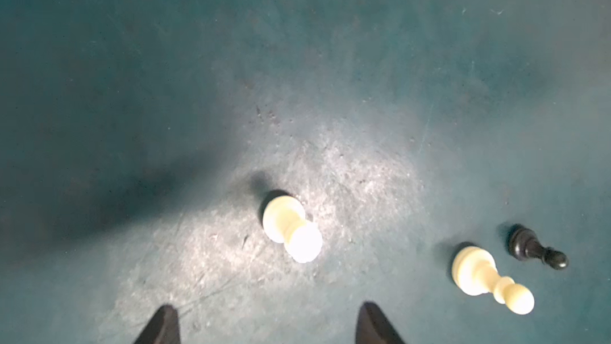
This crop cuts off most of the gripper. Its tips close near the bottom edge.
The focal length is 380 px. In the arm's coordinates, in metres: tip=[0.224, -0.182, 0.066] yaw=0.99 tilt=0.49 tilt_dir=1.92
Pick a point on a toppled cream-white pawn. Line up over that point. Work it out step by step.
Toppled cream-white pawn: at (287, 228)
Where the gripper would land: (223, 245)
Error right in the image ≈ 0.020 m
Error up in the image ≈ 0.011 m
Image right, in the arm's axes = (cos(yaw), sin(yaw)) = (cos(0.99), sin(0.99)) = (0.549, 0.836)
Image up, in the arm's axes = (-sin(yaw), cos(yaw)) = (-0.836, 0.549)
Move = error right × image right + error up × image up = 0.020 × (0.549, 0.836) + 0.011 × (-0.836, 0.549) = (0.002, 0.023) m
Target = tip + move = (0.224, -0.182) + (0.002, 0.023) = (0.226, -0.159) m
Distance to move = √(0.002² + 0.023²) = 0.023 m
Already lined up (within 0.02 m)? 0.023 ≥ 0.02, so no
